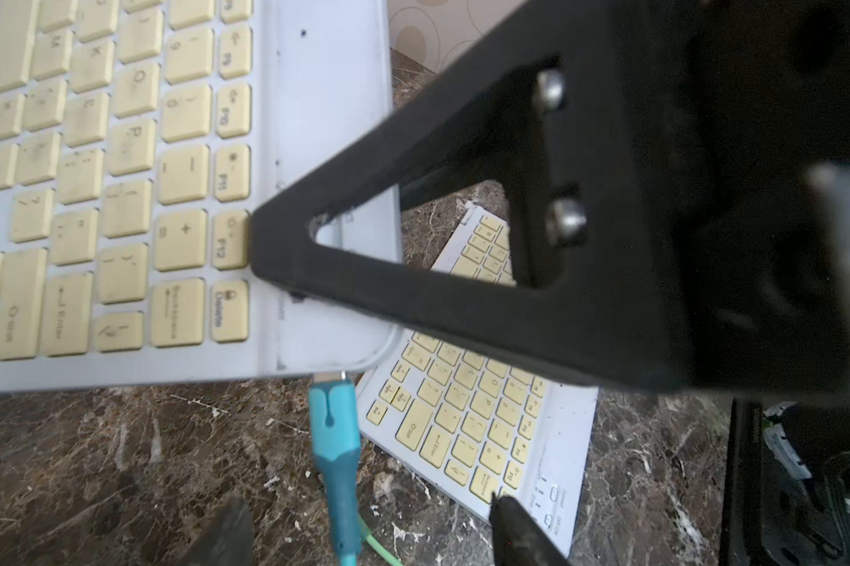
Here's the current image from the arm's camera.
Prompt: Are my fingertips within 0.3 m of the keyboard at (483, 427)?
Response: yes

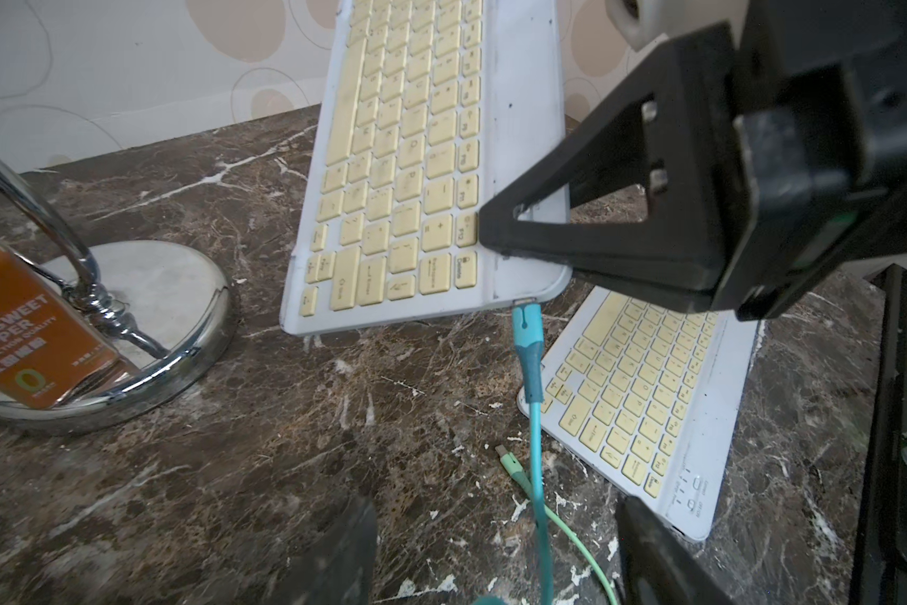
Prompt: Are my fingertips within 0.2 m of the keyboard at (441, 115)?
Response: yes

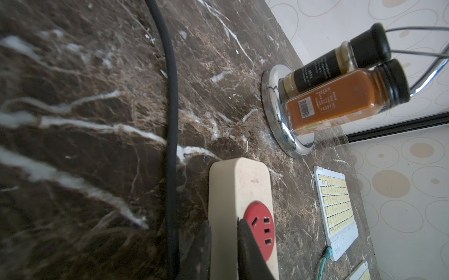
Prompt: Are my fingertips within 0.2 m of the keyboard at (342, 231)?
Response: no

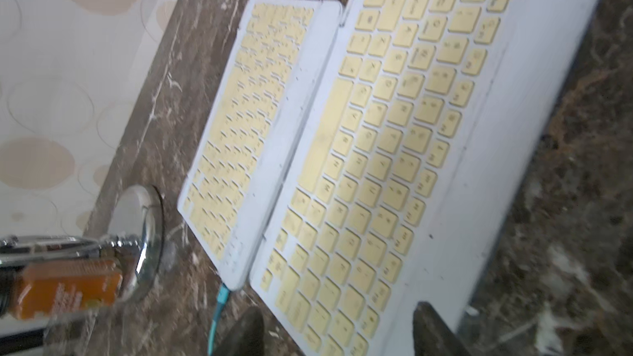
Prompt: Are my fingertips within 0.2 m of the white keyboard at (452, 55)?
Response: yes

